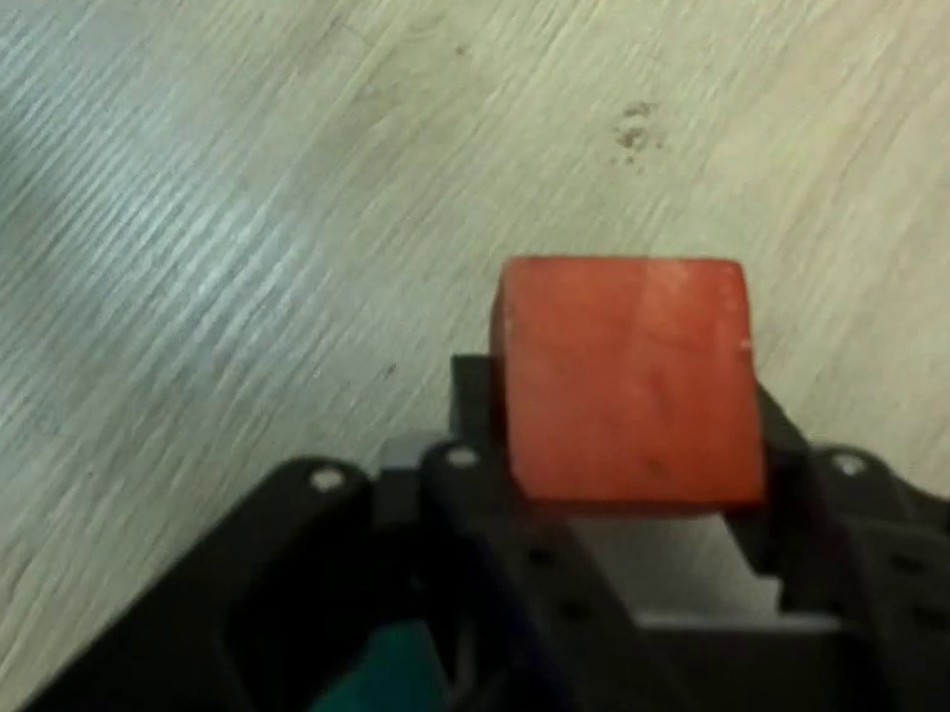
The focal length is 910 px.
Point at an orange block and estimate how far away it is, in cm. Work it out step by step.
Location: (622, 329)
Endpoints: (501, 385), (754, 385)
Apparent size = 754 - 501 = 253 px
True size ≈ 3.9 cm
Depth = focal length × true size / apparent size = 910 × 3.9 / 253 = 14.0 cm
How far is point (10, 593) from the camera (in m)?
0.267
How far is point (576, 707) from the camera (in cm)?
7.4
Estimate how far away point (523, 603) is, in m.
0.090
